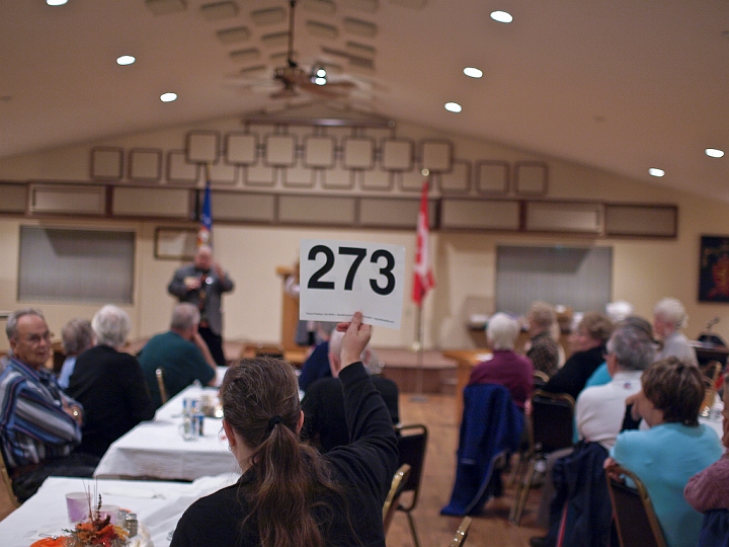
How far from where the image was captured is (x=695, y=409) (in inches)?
109

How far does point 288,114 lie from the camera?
10594mm

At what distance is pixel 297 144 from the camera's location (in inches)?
415

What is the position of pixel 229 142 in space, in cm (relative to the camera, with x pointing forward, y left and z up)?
(1051, 186, 181)

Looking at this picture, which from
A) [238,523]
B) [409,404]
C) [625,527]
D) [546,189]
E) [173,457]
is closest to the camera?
[238,523]

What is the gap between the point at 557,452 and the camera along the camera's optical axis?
4.60m

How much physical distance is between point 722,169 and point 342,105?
16.1 feet

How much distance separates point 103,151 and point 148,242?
1372 mm

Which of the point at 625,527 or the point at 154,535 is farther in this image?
the point at 625,527

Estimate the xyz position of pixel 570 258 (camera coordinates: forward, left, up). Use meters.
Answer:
(10.65, -2.88, 0.21)

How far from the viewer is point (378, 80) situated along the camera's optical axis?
8781mm

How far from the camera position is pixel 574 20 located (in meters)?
4.95

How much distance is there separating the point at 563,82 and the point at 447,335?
4.83 m

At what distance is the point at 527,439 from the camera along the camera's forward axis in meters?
5.27

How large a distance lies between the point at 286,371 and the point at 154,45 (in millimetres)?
6071

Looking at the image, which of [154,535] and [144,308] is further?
[144,308]

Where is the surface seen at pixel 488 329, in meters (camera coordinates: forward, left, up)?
(5.09, -0.83, -0.38)

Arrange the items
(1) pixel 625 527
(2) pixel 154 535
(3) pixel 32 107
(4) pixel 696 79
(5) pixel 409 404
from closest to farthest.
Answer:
(2) pixel 154 535 → (1) pixel 625 527 → (4) pixel 696 79 → (3) pixel 32 107 → (5) pixel 409 404

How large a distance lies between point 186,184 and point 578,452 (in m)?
7.95

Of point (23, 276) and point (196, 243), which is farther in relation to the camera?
point (196, 243)

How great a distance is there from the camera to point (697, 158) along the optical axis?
25.3 ft

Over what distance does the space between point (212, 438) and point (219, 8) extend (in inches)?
169

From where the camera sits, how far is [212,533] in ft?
4.49
